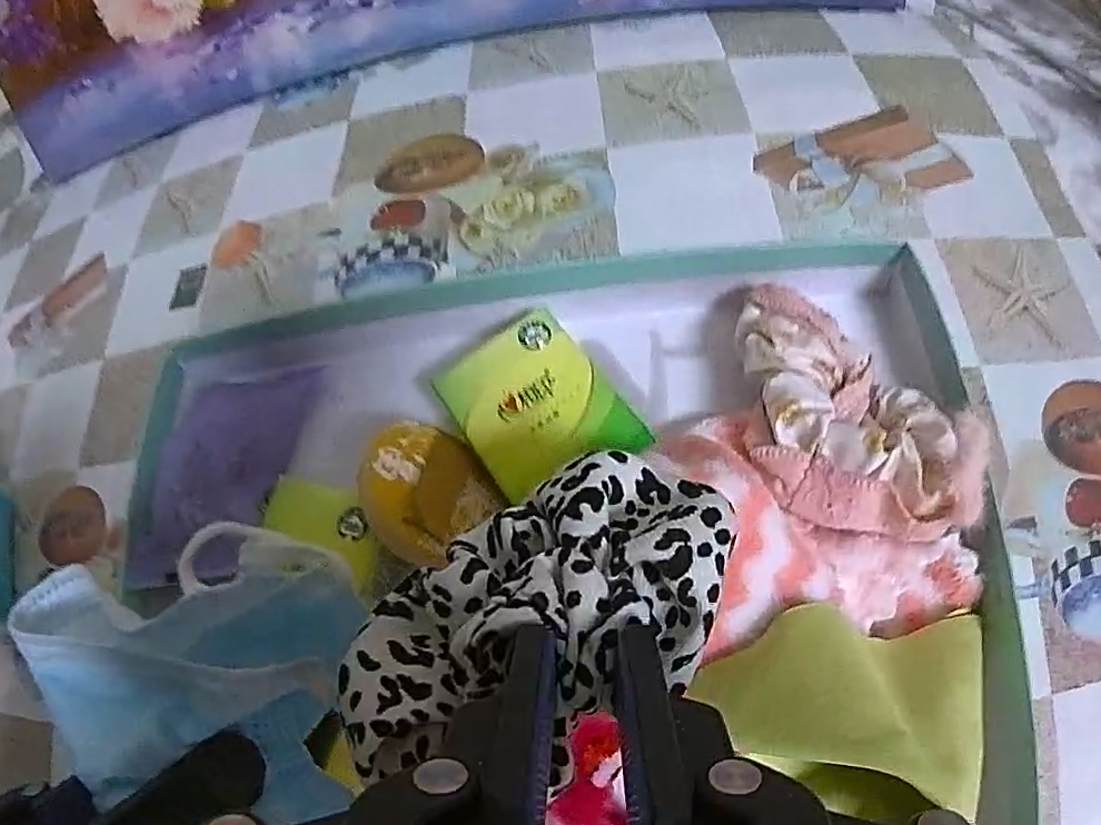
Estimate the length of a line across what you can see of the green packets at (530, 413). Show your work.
True size ≈ 4.7 cm
Edges: (474, 452), (598, 367)
Size in pixels = √((598 − 474)² + (452 − 367)²) = 150 px
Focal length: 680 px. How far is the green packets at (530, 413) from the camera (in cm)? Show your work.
Distance from the camera = focal length × true size / size in pixels = 680 × 4.7 / 150 = 21.3 cm
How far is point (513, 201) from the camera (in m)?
0.279
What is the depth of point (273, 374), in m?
0.259
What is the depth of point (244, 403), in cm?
23.4
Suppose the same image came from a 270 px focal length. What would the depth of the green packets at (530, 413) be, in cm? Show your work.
Distance from the camera = focal length × true size / size in pixels = 270 × 4.7 / 150 = 8.5 cm
